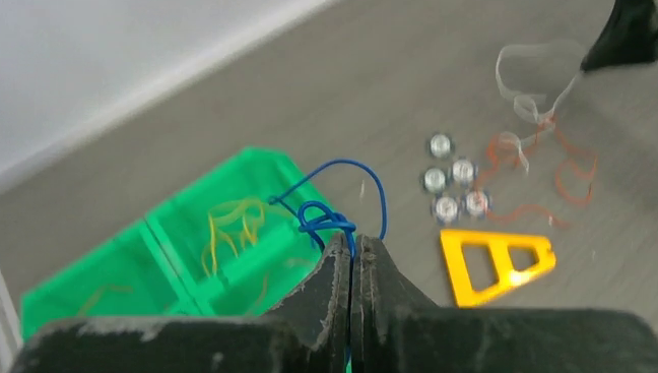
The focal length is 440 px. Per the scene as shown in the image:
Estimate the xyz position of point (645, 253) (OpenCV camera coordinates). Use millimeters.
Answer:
(380, 81, 492)

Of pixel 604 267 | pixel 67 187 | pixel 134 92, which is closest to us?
pixel 604 267

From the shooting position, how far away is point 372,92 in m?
0.657

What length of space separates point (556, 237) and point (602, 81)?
271 millimetres

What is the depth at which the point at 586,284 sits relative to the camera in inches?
19.08

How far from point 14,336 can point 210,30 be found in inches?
19.43

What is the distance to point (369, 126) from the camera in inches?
24.77

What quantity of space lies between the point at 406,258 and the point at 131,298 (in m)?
0.336

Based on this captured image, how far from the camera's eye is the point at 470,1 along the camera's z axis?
28.62 inches

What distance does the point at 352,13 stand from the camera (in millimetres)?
745

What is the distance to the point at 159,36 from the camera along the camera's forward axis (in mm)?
671

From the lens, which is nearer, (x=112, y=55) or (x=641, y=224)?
(x=641, y=224)

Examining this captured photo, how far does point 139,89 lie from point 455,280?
1.805ft

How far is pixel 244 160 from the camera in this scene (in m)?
0.537

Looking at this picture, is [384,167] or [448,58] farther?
[448,58]

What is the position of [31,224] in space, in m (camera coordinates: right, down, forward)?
(-0.397, 0.051, 0.621)

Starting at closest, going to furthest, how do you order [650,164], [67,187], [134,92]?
[650,164]
[67,187]
[134,92]

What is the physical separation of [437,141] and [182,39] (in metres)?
0.419

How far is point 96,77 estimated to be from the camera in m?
0.661

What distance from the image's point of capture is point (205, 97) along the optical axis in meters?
0.693

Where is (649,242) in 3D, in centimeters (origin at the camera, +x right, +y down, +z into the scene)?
(38.9, 6.8, 49.7)

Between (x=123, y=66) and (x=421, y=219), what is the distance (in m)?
0.489
